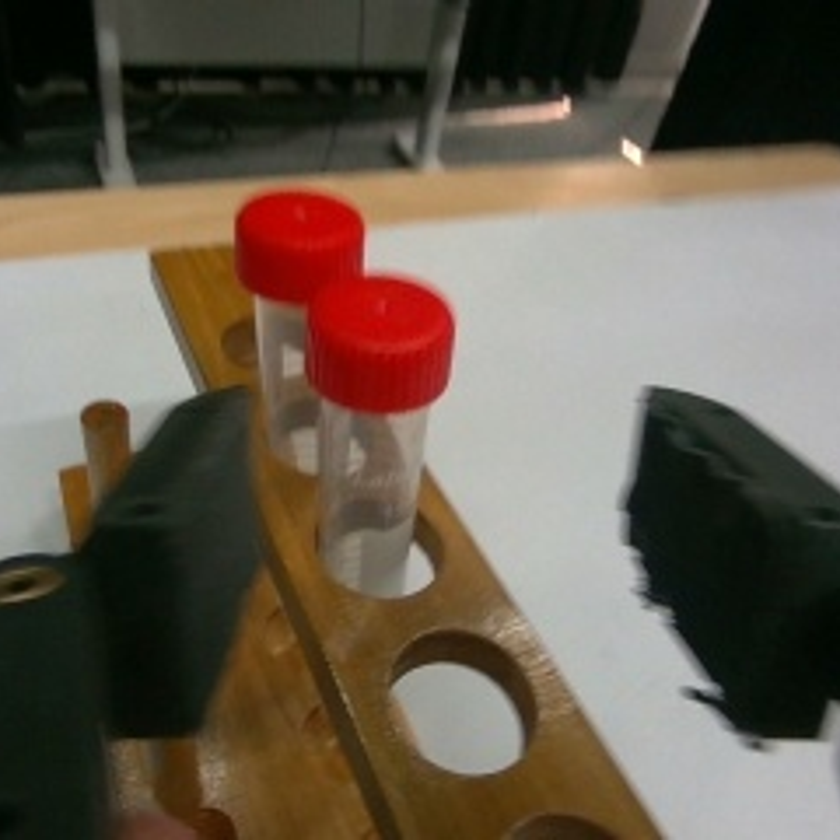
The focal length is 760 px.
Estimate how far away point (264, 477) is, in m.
0.141
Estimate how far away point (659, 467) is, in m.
0.092
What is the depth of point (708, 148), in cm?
146.1
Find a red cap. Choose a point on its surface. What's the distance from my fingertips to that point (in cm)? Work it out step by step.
Where the fingertips would meet: at (439, 471), depth ≈ 11.4 cm
Red cap: at (383, 327), depth ≈ 10.3 cm
Ahead = object depth - fingertip depth = 10.3 - 11.4 = -1.1 cm
Right of the fingertips ≈ -0.8 cm
Down from the fingertips ≈ -2.0 cm
Total distance = √(ahead² + right² + down²) = √((-1.1)² + (-0.8)² + (-2.0)²) = 2.4 cm
